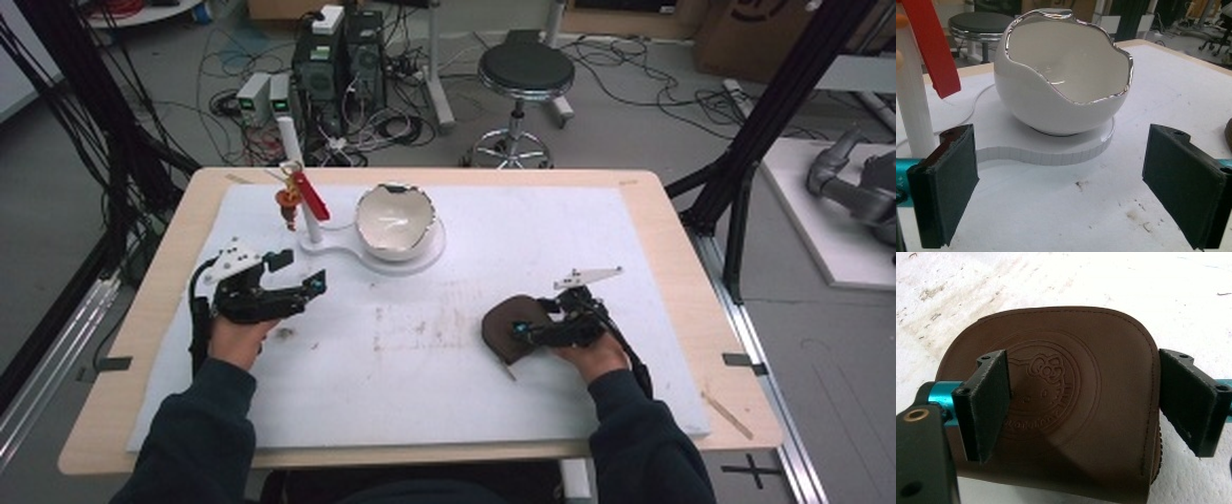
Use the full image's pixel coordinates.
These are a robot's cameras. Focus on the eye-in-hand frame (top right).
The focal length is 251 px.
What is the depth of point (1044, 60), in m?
0.287
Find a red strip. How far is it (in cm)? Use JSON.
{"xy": [933, 46], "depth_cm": 14.5}
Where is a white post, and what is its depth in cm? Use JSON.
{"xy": [912, 98], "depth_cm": 17.6}
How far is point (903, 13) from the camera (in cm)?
13.3
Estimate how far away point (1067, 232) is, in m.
0.187
